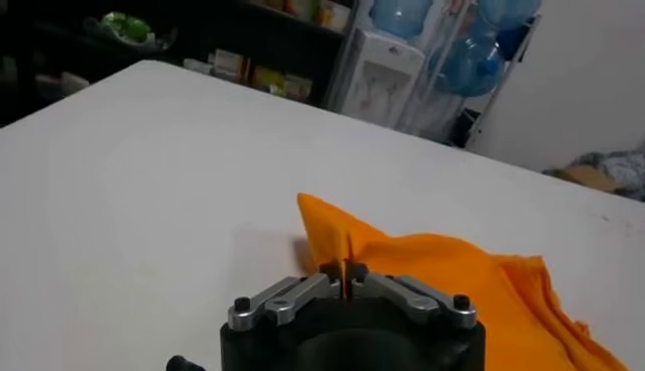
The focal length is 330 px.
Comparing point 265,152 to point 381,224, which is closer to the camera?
point 381,224

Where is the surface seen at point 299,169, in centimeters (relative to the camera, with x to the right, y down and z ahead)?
(-3.1, -2.3, 40.3)

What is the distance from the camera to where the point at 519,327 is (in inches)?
10.83

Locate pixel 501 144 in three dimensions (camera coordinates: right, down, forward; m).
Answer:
(1.154, -0.287, 2.159)

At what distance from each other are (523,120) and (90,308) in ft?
7.87

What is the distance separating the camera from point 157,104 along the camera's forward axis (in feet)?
1.42

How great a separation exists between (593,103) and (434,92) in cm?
100.9

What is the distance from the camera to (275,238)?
0.942 ft

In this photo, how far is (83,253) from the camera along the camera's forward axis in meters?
0.22

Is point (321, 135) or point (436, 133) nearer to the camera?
point (321, 135)

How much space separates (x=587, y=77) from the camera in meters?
1.95

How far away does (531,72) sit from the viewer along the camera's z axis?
1924 millimetres

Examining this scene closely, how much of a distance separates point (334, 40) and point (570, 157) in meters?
1.78

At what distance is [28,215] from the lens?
0.23 metres

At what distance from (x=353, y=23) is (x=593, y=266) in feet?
4.92

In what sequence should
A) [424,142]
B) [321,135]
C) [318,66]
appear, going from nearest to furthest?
1. [321,135]
2. [424,142]
3. [318,66]

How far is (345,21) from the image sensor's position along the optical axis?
1.51 metres
